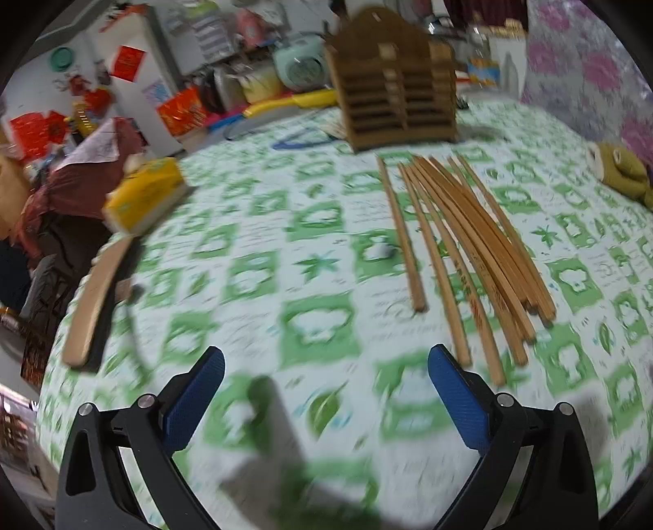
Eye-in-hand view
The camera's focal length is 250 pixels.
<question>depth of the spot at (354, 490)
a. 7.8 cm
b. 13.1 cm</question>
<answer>a. 7.8 cm</answer>
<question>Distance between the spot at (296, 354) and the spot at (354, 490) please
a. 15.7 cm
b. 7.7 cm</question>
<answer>b. 7.7 cm</answer>
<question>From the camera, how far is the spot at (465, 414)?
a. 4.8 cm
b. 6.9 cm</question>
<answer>b. 6.9 cm</answer>
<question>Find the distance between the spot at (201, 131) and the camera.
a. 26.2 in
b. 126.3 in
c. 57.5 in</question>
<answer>c. 57.5 in</answer>
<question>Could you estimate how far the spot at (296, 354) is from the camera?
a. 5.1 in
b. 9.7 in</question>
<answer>a. 5.1 in</answer>
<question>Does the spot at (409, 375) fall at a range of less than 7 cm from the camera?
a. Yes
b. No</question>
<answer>b. No</answer>
